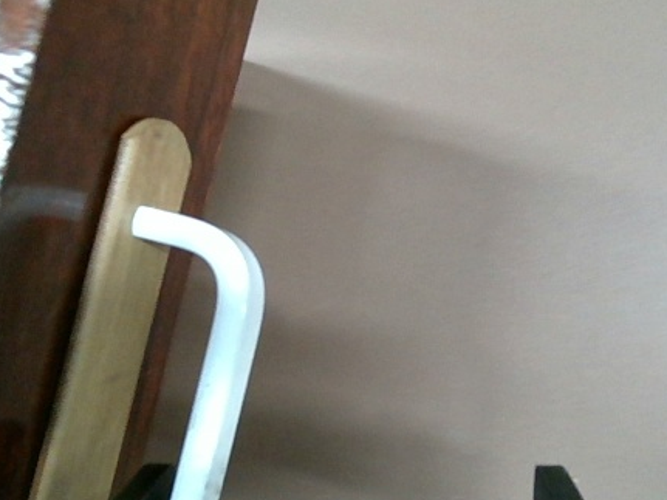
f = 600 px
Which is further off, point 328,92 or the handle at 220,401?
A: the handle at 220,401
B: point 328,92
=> B
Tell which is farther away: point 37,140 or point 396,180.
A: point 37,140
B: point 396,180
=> B
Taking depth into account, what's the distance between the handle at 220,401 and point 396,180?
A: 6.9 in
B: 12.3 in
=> A
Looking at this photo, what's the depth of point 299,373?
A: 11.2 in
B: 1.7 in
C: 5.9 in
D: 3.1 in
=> A
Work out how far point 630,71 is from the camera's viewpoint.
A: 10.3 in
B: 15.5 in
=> A
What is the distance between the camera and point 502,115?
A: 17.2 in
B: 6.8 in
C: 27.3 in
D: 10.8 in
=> D
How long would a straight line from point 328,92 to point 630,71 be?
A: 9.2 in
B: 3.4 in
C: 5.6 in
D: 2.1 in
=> C
